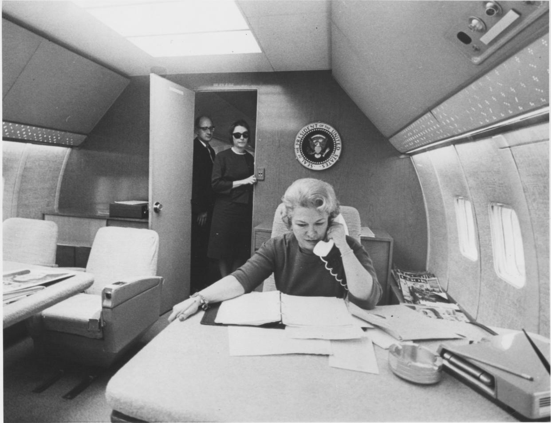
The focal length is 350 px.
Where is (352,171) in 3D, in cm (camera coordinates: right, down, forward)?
(87, -46, 400)

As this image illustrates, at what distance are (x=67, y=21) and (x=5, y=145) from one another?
192 cm

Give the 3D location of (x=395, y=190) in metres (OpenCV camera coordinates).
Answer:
(1.34, -0.24, 3.93)

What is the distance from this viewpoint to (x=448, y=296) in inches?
116

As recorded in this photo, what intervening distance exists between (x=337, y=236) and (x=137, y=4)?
7.43 ft

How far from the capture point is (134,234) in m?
2.94

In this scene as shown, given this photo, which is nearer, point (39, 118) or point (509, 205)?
point (509, 205)

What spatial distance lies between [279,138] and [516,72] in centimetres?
314

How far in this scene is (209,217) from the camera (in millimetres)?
4668

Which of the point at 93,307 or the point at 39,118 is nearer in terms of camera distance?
the point at 93,307

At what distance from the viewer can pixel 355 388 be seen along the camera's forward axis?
959 mm

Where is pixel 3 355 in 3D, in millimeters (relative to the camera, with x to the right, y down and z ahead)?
(-2078, 1099, 2695)

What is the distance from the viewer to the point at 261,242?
3.47 m

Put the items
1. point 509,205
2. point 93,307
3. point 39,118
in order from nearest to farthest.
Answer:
point 509,205, point 93,307, point 39,118

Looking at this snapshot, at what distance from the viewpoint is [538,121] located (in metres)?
1.30

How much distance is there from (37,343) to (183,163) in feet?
7.28

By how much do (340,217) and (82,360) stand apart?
2.06 metres

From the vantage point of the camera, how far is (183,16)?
2.76m

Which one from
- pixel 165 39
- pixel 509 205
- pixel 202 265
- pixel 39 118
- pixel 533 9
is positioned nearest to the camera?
pixel 533 9

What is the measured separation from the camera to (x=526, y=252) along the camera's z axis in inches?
63.7

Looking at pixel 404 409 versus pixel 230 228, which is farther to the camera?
pixel 230 228

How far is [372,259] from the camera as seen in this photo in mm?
3293

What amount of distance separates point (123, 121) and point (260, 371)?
4238 millimetres
